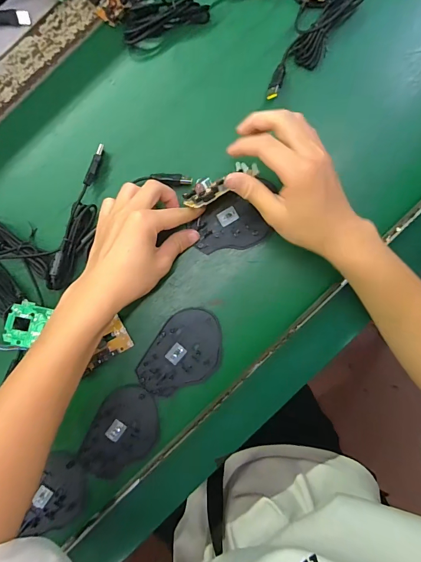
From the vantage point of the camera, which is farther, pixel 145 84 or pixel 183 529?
pixel 183 529

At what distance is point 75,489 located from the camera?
0.39m

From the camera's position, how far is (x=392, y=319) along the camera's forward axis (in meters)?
0.33

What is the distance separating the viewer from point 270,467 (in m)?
0.53

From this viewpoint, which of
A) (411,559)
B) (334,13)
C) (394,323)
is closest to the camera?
(411,559)

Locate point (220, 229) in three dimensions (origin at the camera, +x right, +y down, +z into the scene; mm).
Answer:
(12, -58, 383)

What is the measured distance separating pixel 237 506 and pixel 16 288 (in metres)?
0.42

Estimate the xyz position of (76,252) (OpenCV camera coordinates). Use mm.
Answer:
(-150, -31, 376)

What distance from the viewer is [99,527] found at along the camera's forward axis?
396 mm

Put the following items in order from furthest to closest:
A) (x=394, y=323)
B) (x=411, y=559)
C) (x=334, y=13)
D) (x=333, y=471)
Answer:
1. (x=333, y=471)
2. (x=334, y=13)
3. (x=394, y=323)
4. (x=411, y=559)

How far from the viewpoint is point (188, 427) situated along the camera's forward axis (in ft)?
1.29

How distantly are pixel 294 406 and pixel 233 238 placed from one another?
404 mm

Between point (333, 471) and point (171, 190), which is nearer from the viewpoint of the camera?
point (171, 190)

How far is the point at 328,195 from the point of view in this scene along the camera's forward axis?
0.29 metres

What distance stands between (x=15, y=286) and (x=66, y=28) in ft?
0.99

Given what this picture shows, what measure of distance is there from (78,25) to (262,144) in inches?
11.07

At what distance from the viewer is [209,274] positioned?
0.39 metres

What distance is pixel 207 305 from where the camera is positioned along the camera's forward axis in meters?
0.39

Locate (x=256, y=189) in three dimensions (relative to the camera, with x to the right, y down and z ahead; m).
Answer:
(0.043, -0.087, 0.316)

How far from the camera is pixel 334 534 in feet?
1.06

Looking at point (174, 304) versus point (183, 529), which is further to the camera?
point (183, 529)

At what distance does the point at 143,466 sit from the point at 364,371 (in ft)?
3.09

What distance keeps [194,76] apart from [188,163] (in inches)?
3.91
